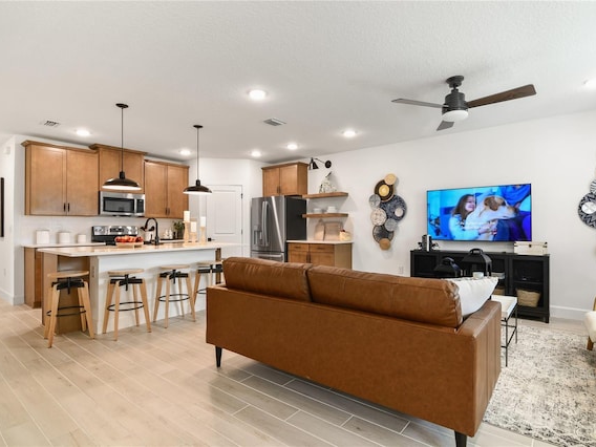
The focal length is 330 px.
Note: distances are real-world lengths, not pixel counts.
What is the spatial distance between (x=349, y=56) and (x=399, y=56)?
407 millimetres

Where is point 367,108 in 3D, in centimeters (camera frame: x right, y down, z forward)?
(84, -138, 392)

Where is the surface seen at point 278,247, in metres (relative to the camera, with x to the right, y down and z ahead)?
(-0.37, 0.46, 6.47)

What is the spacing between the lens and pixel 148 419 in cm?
204

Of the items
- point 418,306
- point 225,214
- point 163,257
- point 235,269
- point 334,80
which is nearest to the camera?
point 418,306

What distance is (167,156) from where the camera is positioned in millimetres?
6809

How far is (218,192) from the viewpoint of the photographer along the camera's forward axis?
22.6 ft

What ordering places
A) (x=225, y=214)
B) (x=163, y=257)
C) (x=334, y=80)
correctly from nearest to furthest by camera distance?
(x=334, y=80) → (x=163, y=257) → (x=225, y=214)

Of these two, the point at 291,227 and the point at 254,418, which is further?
the point at 291,227

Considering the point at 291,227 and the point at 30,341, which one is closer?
the point at 30,341

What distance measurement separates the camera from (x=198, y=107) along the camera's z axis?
3.94 meters

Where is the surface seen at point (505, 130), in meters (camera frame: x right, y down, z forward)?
(2.93, -1.31, 4.52)

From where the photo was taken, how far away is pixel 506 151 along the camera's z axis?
4510 mm

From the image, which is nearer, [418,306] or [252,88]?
[418,306]

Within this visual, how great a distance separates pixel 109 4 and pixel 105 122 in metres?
2.75

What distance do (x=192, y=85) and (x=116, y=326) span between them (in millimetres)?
2572

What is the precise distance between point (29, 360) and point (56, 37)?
2675mm

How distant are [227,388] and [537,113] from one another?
4.70 m

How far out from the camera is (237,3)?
2.10m

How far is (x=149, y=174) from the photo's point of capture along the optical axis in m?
6.49

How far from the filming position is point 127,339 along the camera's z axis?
11.6ft

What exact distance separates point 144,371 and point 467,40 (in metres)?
3.61

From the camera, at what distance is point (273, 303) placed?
2.28m
